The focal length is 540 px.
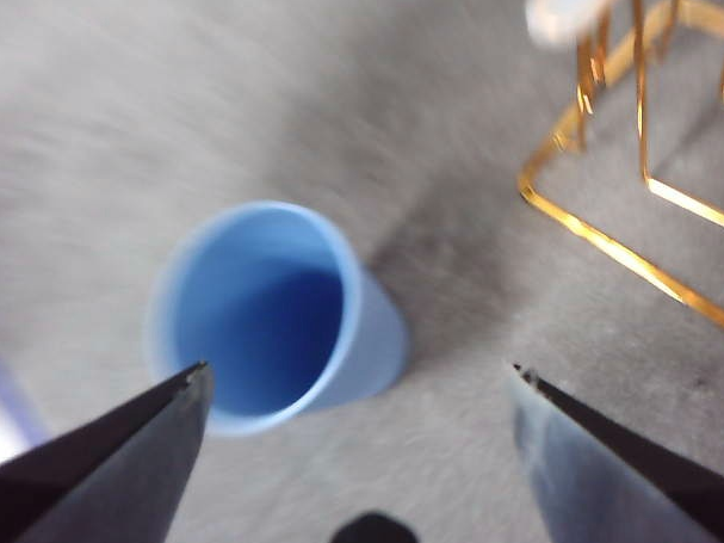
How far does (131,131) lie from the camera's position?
40.3 cm

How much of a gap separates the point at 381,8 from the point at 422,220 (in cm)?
15.3

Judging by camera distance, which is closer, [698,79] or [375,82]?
[698,79]

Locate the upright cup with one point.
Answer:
(261,322)

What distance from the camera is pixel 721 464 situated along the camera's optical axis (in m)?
0.218

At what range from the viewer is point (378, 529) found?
0.855ft

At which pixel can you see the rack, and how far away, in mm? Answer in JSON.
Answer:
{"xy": [620, 245], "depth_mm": 255}

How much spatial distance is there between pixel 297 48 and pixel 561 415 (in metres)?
0.328

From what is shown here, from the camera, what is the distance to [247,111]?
0.366 m

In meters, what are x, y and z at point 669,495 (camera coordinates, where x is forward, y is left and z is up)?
(0.077, -0.044, -0.032)

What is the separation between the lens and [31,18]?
498 millimetres

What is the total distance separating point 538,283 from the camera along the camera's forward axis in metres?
0.264

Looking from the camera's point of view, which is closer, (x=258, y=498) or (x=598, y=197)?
(x=598, y=197)

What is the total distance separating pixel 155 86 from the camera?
0.408 metres

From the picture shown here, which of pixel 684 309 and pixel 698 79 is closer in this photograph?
pixel 684 309

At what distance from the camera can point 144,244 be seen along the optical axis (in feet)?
1.203

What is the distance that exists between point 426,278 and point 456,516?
116mm

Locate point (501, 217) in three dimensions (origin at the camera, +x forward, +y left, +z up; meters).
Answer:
(0.280, -0.073, 0.028)
